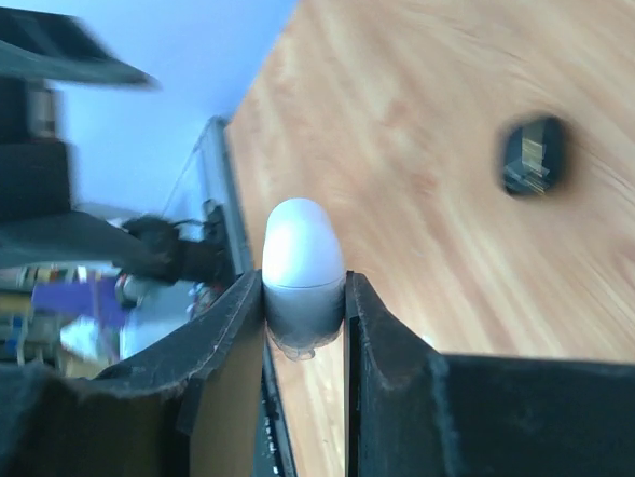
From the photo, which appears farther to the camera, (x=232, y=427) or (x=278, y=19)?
(x=278, y=19)

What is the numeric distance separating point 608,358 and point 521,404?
26.8 centimetres

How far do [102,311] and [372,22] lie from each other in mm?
887

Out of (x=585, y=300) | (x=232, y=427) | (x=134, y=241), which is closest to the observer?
(x=232, y=427)

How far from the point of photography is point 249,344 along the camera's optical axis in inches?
4.41

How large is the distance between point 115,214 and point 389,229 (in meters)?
0.762

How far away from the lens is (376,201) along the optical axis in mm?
433

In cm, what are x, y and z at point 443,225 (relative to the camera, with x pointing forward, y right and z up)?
(36.2, 9.9, 1.1)

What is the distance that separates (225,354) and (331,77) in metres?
0.500

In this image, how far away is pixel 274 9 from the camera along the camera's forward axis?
0.724 m

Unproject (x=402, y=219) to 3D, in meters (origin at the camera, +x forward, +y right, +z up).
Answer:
(0.401, 0.074, 0.017)

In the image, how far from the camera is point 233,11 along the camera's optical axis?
0.713 metres

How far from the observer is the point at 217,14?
71.1cm

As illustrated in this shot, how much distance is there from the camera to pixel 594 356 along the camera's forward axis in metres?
0.257

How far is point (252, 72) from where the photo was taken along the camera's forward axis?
803 millimetres

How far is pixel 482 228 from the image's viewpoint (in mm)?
332

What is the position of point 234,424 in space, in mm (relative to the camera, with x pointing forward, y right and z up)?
(93, -17, -37)

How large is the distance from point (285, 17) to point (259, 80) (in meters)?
0.118

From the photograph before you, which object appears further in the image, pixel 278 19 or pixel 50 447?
pixel 278 19

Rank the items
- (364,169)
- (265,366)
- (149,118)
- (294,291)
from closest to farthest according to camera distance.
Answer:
(294,291)
(364,169)
(265,366)
(149,118)

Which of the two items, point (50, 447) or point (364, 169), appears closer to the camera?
point (50, 447)

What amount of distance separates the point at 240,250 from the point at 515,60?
0.432 metres

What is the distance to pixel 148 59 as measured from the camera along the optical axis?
0.744m
